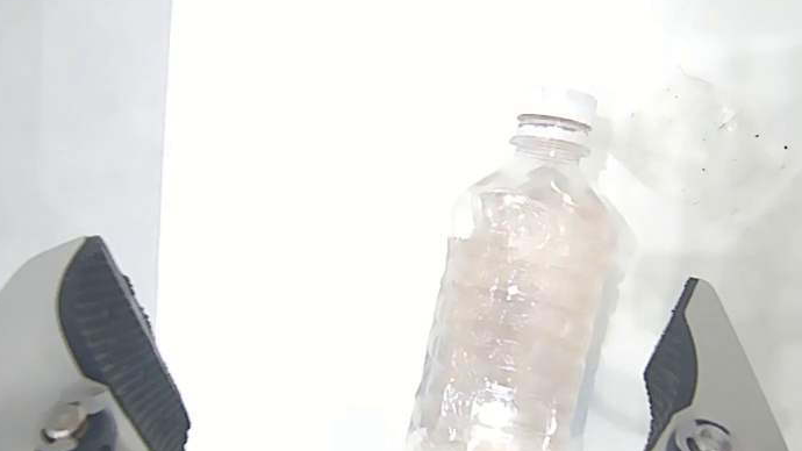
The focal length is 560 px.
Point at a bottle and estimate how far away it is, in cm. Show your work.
Location: (531, 233)
Edge pixels: (437, 302), (593, 335)
Size in pixels = sqrt((593 - 437)**2 + (335 - 302)**2) = 159 px
Actual size ~ 6.2 cm
Distance from the camera = focal length * actual size / size in pixels = 560 * 6.2 / 159 = 21.8 cm
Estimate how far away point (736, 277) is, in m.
0.23
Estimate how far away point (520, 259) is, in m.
0.21
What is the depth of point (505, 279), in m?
0.21
